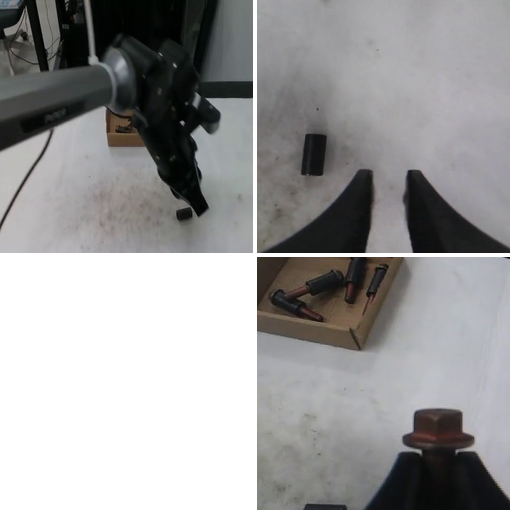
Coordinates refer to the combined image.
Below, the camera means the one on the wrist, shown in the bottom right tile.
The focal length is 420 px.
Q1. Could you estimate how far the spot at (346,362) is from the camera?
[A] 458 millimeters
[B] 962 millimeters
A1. A

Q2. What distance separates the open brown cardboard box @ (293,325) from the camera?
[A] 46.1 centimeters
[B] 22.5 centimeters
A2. A

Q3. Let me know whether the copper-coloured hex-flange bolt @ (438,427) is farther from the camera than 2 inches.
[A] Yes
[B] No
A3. A

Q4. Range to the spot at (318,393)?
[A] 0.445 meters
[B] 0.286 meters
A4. A

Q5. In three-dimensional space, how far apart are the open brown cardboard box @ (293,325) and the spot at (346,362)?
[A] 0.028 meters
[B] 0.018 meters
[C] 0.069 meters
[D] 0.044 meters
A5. C

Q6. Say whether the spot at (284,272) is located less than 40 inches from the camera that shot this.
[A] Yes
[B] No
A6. A

